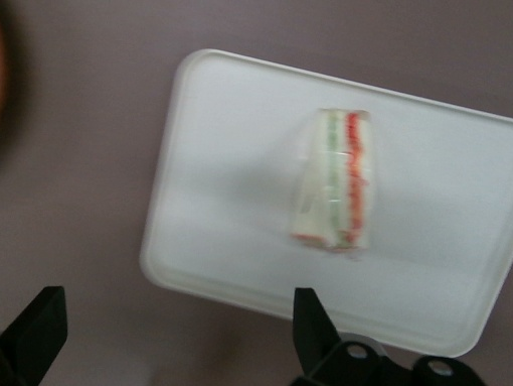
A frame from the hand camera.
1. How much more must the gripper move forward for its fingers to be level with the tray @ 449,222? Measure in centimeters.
I'd say 23.3 cm.
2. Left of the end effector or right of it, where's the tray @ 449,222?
Should be right.
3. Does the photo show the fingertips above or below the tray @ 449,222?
In the photo, the fingertips are below the tray @ 449,222.
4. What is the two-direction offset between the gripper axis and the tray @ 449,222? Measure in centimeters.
It's 26.0 cm right and 4.5 cm down in the gripper's frame.
